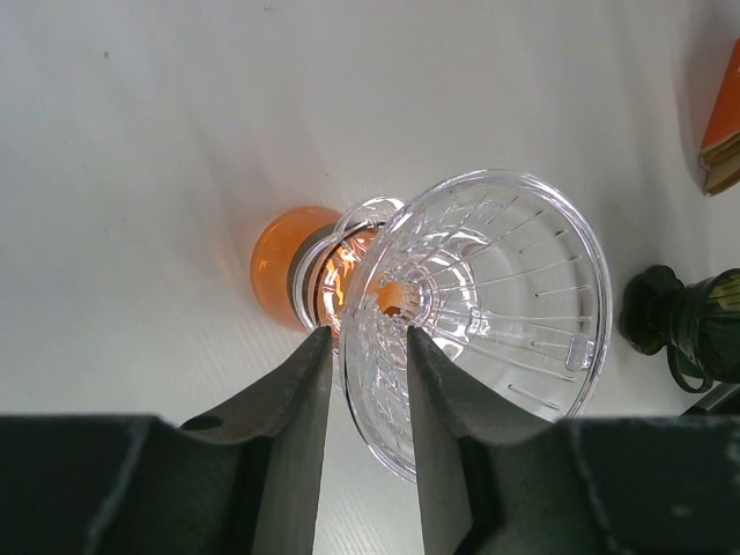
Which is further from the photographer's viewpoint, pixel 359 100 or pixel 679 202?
pixel 679 202

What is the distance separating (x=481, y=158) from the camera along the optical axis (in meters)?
0.38

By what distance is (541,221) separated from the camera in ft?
0.50

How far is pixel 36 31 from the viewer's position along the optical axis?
0.811 feet

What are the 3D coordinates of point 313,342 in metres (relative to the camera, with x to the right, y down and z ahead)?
(-0.017, 0.017, 0.127)

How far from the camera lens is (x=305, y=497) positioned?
0.285 feet

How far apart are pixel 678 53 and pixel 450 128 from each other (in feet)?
0.95

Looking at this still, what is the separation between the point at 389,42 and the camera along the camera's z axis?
33.0 centimetres

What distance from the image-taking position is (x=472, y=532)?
6.1 centimetres

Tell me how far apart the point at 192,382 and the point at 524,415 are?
27.7cm

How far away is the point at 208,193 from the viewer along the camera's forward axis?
0.965ft

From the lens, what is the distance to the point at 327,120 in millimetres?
320

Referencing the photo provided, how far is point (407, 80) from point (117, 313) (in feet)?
0.86

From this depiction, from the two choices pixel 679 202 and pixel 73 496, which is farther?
pixel 679 202

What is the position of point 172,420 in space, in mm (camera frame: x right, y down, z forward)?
(-136, 94, 304)

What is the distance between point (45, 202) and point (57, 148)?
0.03 m

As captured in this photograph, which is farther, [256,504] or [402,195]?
[402,195]
